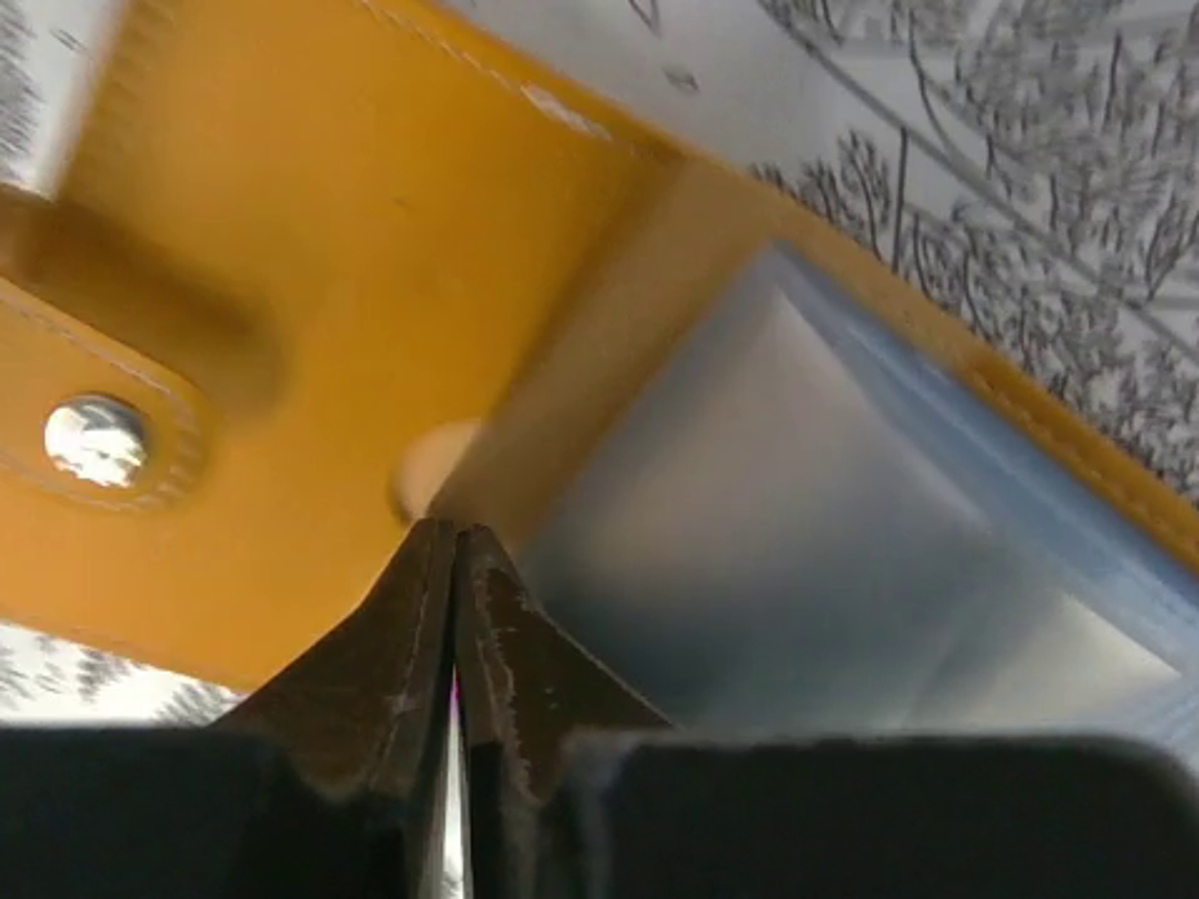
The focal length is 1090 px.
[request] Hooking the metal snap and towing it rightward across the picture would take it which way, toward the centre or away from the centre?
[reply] toward the centre
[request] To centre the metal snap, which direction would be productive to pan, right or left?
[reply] left
